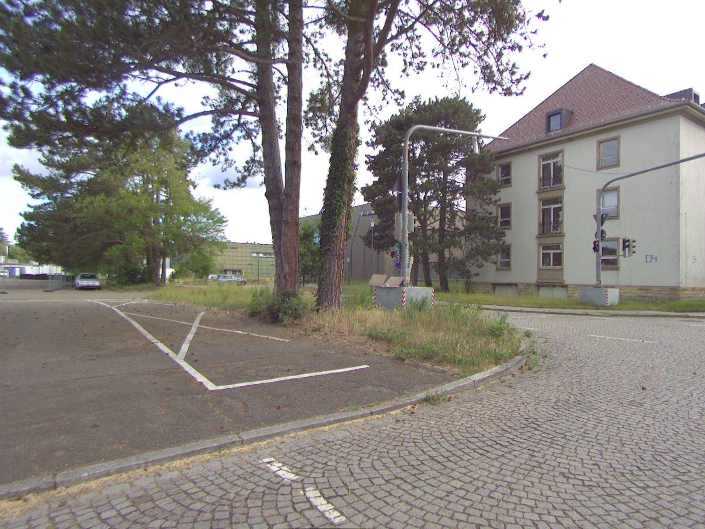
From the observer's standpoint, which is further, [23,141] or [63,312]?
[63,312]

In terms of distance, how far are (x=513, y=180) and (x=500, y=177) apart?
3431 millimetres

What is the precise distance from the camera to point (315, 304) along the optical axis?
1237 centimetres

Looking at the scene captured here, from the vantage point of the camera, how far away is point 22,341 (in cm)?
770

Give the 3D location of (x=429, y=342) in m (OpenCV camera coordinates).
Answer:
(1.26, 1.23, 7.21)

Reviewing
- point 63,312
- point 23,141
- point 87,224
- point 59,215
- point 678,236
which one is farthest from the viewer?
point 87,224

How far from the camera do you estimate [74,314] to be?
11.3 meters

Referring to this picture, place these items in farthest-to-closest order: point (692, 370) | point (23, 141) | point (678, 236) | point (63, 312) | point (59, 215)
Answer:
point (59, 215)
point (678, 236)
point (63, 312)
point (23, 141)
point (692, 370)

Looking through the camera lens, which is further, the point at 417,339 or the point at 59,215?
the point at 59,215

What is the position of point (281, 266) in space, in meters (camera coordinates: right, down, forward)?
(-2.05, 0.05, 12.41)

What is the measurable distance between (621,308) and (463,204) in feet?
73.0

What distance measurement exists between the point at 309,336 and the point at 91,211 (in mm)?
36065

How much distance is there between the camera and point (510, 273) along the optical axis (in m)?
38.0

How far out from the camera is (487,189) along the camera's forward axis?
3419cm

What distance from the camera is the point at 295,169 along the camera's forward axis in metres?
12.1

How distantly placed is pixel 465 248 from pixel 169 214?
2795 centimetres

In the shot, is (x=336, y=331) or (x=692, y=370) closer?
(x=692, y=370)

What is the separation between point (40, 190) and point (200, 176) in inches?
568

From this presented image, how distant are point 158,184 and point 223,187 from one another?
2195 cm

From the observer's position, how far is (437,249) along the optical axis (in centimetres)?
3396

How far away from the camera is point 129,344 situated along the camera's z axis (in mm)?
7780

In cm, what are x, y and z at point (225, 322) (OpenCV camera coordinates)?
(-328, 142, 1101)

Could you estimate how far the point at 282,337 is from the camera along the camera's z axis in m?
9.11
